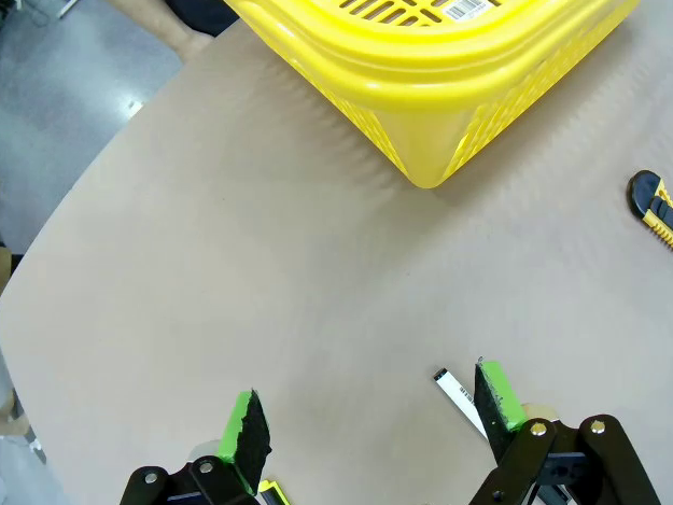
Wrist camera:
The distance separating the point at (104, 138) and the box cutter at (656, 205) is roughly 191.9 centimetres.
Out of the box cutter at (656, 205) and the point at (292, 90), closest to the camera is the box cutter at (656, 205).
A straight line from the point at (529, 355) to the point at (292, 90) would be 24.9 centimetres long.
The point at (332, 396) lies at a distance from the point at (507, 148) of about 20.1 centimetres.
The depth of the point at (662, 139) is 21.3 centimetres.
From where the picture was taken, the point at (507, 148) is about 23.9 centimetres away.
